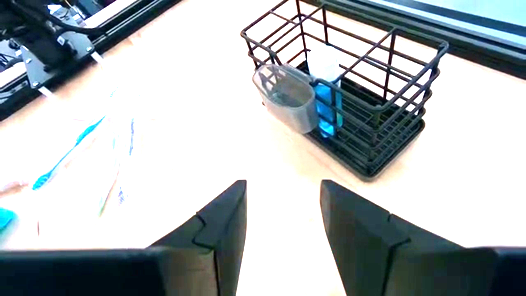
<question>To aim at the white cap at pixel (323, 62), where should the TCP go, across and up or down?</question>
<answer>Right: 3.5 centimetres and up: 4.4 centimetres</answer>
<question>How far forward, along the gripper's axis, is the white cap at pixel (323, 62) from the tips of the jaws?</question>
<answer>10.9 centimetres</answer>
